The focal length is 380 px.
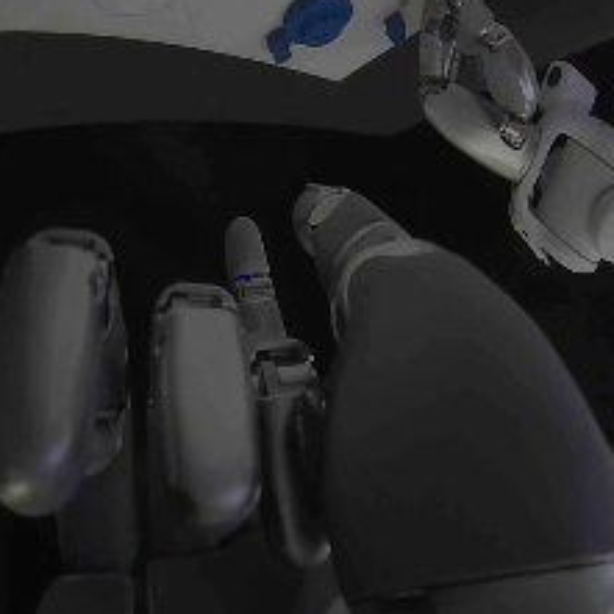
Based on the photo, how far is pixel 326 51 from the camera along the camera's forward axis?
359mm

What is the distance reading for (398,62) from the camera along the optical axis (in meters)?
0.442

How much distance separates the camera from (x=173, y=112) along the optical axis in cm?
37.9

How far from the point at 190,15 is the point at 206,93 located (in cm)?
13.4

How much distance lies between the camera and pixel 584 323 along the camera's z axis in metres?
0.915

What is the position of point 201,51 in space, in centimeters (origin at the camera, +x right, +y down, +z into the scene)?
(-9.5, -17.7, 29.0)

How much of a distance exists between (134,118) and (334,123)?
0.359 metres

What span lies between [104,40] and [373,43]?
278 millimetres

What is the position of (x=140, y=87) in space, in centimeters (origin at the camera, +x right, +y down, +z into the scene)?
(-15.8, -16.2, 30.7)

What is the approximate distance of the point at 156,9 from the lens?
0.218m

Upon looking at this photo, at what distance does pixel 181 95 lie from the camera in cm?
35.2

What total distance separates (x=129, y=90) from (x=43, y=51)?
10.1 cm

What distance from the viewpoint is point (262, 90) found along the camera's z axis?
0.408 meters

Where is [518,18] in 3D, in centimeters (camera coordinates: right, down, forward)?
(26.8, -30.1, 37.7)

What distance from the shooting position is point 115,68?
264mm

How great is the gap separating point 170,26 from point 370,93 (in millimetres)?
359

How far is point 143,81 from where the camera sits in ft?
0.981
